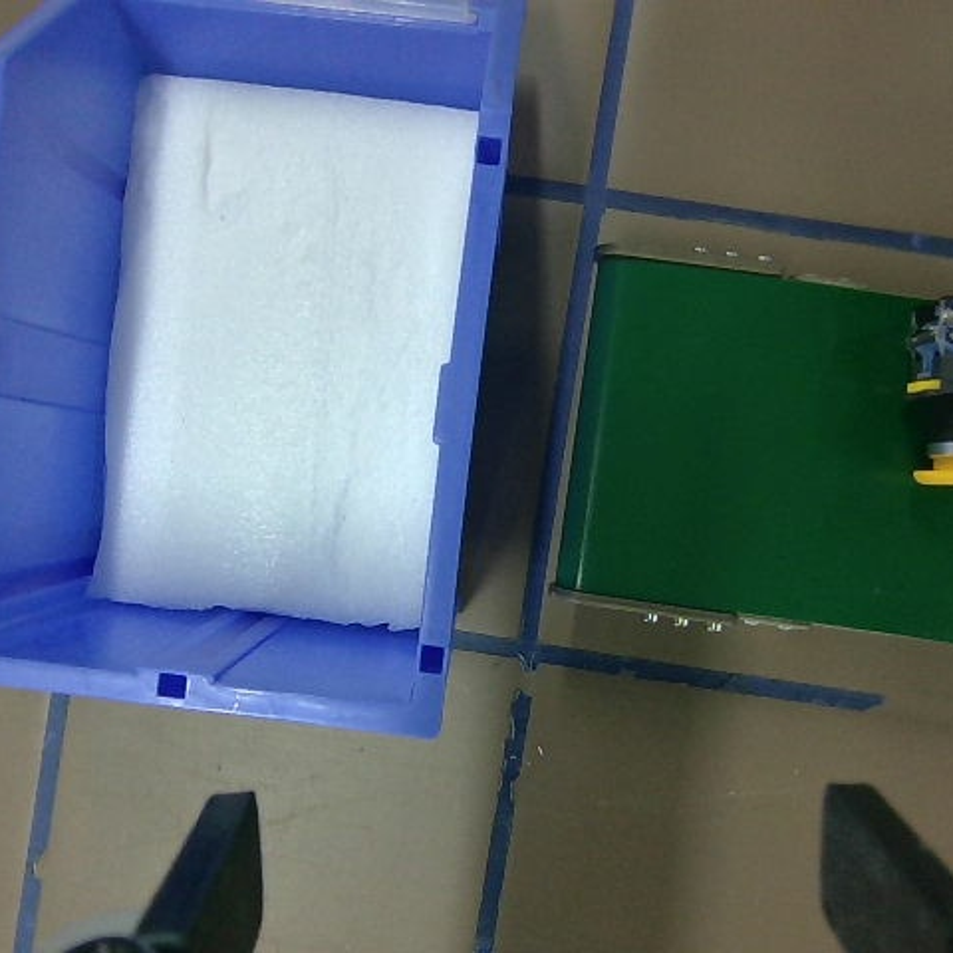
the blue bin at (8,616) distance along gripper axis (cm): 22.5
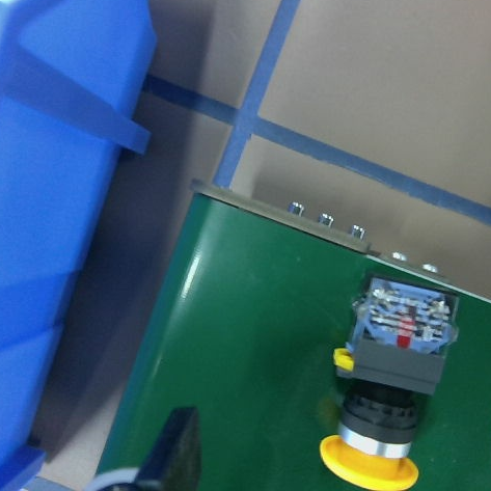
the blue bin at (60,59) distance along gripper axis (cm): 1.6
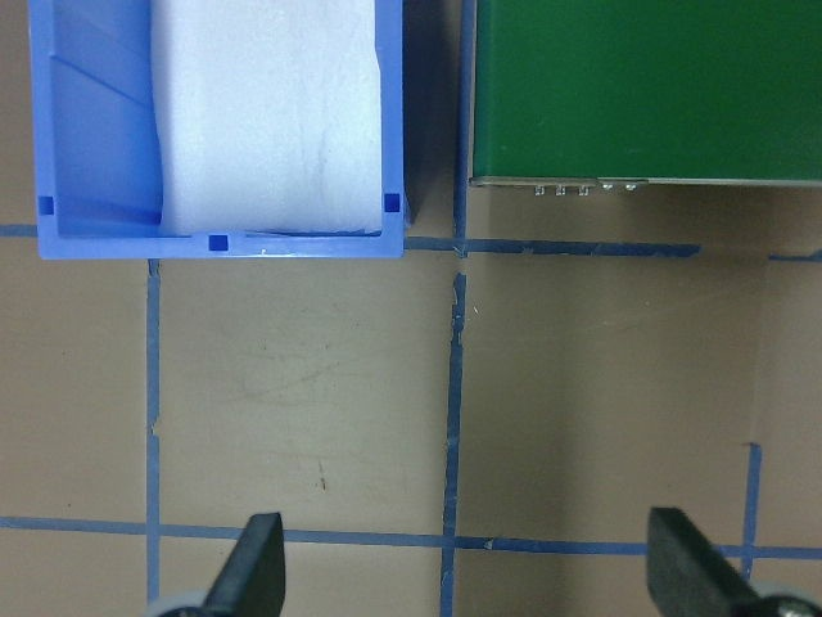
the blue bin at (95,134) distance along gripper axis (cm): 21.5
